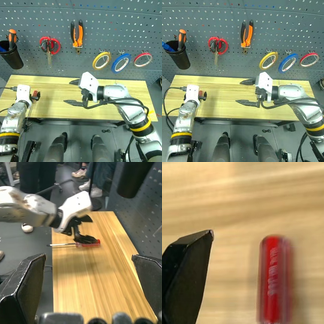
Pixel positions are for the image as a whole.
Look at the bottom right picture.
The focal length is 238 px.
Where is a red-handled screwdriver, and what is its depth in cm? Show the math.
Position in the image: (274, 294)
Endpoints: (258, 299), (291, 300)
Span in the image = √((291 − 258)² + (300 − 299)²) = 33 px
Real span ≈ 2.2 cm
Depth = focal length × real span ÷ span in the image = 238 × 2.2 ÷ 33 = 15.9 cm
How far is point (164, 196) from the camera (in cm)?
25.2
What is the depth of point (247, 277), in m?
0.178
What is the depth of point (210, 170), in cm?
25.5
